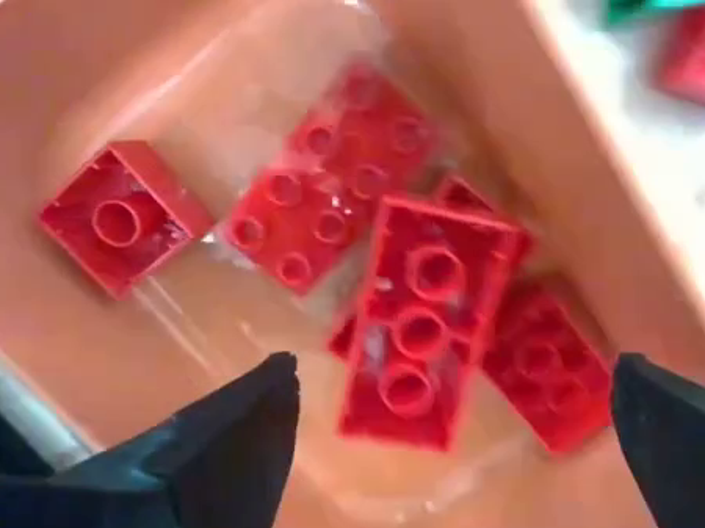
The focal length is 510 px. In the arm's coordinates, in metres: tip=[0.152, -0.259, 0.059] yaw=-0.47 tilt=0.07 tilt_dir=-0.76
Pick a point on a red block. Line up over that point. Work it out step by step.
Red block: pixel (122, 218)
Going straight down, the gripper lands at: (448, 338)
Offset right in the image ≈ -0.088 m
Offset up in the image ≈ 0.025 m
Image right, in the arm's axes = (cos(yaw), sin(yaw)) = (cos(-0.47), sin(-0.47)) = (0.892, -0.453)
Image up, in the arm's axes = (-sin(yaw), cos(yaw)) = (0.453, 0.892)
Move = offset right × image right + offset up × image up = -0.088 × (0.892, -0.453) + 0.025 × (0.453, 0.892) = (-0.067, 0.062) m
New position = tip + move = (0.152, -0.259) + (-0.067, 0.062) = (0.085, -0.197) m
Length of the move = √((-0.067)² + 0.062²) = 0.091 m
Lined up already (within 0.02 m)? 0.091 ≥ 0.02, so no
